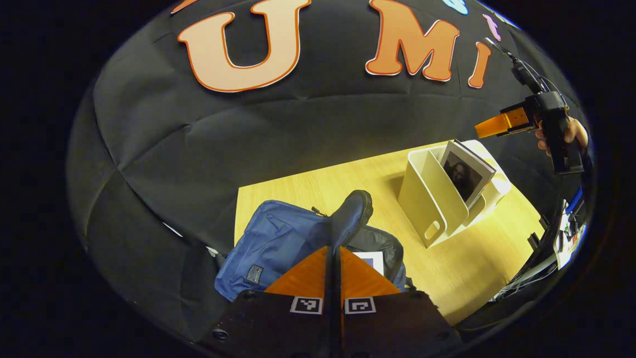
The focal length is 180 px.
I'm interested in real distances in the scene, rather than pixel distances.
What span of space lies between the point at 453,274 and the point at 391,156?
1.887 ft

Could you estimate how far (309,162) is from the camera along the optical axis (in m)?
0.648

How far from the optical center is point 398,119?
0.558 meters

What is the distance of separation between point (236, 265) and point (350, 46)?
0.636 m

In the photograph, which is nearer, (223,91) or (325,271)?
(325,271)

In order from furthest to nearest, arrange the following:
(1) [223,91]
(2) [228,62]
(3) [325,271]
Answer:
(1) [223,91] > (2) [228,62] > (3) [325,271]

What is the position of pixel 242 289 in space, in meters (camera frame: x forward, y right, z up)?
(0.278, -0.163, -0.259)

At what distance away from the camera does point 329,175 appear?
0.667 m

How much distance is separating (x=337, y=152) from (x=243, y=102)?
376 mm

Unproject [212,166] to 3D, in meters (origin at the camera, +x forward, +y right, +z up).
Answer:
(0.527, -0.360, 0.047)

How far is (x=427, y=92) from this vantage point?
18.32 inches

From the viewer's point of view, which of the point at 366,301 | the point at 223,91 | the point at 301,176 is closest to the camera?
the point at 366,301

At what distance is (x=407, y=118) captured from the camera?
55.9 cm

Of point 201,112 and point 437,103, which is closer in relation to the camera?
point 201,112

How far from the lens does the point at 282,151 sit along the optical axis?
22.63 inches

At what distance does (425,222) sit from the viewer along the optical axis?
0.391m

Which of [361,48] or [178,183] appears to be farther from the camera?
[178,183]

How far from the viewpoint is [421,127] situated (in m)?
0.610

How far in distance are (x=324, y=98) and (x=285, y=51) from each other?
0.618ft

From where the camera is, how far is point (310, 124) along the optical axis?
0.513 meters

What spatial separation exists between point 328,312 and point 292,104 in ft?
1.623

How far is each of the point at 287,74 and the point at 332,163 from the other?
408 millimetres

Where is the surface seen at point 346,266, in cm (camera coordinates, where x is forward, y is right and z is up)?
(10.5, 1.8, -6.7)
